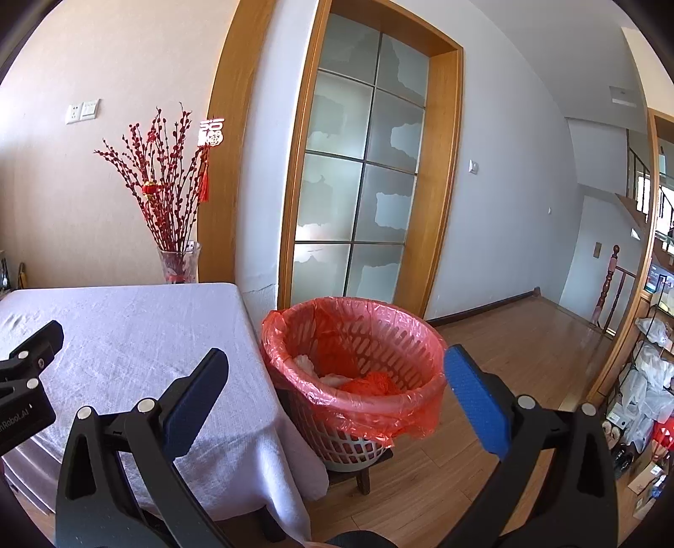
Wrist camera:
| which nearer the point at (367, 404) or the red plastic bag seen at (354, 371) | The point at (367, 404) |
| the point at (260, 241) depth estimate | 106 centimeters |
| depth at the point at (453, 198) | 150 centimeters |
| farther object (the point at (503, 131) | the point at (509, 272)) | The point at (509, 272) |
